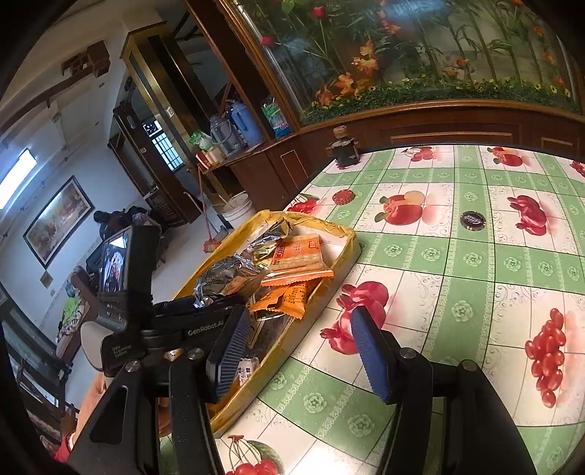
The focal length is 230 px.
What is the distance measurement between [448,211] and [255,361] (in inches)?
11.98

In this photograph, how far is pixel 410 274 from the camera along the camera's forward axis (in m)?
0.23

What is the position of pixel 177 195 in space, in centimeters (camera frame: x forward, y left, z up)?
(327.6, 200.5, 93.8)

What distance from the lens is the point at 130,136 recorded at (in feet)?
7.91

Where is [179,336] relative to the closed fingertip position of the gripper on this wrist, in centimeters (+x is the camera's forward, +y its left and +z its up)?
(1.4, 9.0, -2.7)

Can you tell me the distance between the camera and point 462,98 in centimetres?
65.3

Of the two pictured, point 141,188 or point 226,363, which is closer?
point 226,363

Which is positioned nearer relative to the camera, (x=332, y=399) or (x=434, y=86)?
(x=332, y=399)

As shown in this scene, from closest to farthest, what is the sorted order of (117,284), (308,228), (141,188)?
(117,284), (308,228), (141,188)

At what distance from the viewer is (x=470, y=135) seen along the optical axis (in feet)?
2.33

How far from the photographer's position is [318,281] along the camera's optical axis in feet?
0.76

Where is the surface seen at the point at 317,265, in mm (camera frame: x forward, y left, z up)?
(224, -19, -14)

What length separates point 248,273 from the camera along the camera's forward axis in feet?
0.85

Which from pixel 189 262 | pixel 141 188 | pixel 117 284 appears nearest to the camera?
pixel 117 284

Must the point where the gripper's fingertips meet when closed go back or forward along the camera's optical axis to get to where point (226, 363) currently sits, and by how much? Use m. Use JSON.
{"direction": "back", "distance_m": 0.052}

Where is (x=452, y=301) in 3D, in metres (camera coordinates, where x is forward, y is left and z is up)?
(0.178, -0.149, -0.048)

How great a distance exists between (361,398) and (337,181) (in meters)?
0.41

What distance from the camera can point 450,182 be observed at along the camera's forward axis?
29.8cm

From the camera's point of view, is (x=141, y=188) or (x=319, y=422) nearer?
(x=319, y=422)

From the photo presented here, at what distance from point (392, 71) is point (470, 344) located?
120.6 cm

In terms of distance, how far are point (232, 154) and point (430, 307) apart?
65.35 inches

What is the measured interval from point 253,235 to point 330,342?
0.22 m

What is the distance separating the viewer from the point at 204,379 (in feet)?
0.22

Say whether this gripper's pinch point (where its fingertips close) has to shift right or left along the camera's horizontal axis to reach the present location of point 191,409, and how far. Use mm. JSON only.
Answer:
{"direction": "left", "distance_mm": 32}

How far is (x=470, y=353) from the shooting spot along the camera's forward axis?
0.441 feet

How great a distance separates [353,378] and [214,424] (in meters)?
0.14

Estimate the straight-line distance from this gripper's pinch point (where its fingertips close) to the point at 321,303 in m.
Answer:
0.11
